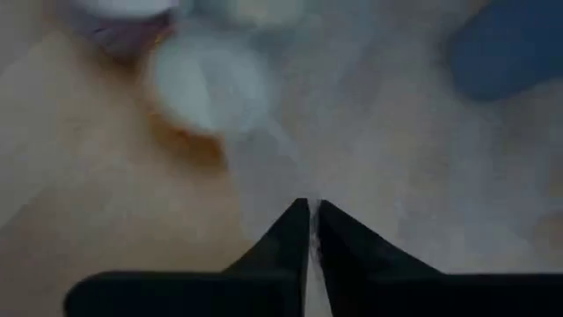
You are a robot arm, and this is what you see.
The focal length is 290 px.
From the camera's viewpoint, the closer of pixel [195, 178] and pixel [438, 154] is pixel [195, 178].
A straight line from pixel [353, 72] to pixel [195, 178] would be fourteen centimetres long.
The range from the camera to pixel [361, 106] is twenty centimetres.
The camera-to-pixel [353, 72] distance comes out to twenty-one centimetres.
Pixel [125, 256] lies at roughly twelve centimetres from the camera.
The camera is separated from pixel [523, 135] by twenty-seven centimetres.
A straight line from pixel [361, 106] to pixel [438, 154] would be seven centimetres long.
